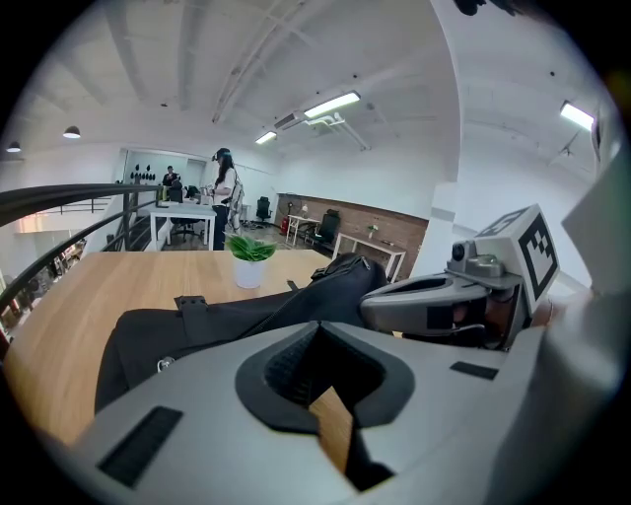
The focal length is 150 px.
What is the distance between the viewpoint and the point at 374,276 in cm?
28.5

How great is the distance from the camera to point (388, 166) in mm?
2698

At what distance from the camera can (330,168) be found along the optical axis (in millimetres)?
3723

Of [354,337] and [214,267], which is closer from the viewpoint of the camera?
[354,337]

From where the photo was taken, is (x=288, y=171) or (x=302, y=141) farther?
(x=288, y=171)

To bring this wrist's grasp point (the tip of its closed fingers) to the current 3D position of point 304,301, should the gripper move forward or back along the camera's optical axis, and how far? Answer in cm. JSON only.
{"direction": "forward", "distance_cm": 6.9}

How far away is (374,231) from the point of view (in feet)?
10.010

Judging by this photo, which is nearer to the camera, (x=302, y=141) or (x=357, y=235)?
(x=357, y=235)

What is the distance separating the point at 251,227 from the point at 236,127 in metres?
3.590

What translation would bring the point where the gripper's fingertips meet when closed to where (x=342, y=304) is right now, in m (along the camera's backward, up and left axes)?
(-0.099, -0.024, -0.031)

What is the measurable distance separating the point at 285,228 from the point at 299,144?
9.591 feet

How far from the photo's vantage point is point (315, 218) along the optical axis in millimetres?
4290

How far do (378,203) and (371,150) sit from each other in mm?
1298

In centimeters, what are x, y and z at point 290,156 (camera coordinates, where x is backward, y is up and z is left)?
(-489.4, 349.1, 93.8)

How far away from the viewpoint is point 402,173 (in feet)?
8.288

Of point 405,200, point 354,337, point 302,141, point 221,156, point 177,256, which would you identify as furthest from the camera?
point 302,141

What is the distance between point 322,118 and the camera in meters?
2.232

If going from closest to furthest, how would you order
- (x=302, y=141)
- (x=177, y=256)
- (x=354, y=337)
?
1. (x=354, y=337)
2. (x=177, y=256)
3. (x=302, y=141)

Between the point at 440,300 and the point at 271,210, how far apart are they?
6244 mm

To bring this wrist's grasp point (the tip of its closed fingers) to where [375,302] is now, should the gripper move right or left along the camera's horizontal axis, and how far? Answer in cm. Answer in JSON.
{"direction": "right", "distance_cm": 4.0}

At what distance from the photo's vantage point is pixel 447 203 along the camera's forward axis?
75.05 inches

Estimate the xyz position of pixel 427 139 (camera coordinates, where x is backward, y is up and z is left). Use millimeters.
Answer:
(-2063, 2158, -2149)

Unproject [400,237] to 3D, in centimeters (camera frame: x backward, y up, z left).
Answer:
(-271.0, 27.7, -167.9)

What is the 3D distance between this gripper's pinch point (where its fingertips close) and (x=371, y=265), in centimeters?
21.5

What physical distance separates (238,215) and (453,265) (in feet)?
7.608

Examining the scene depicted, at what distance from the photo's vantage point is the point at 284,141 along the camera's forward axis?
4290 millimetres

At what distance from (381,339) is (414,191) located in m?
3.196
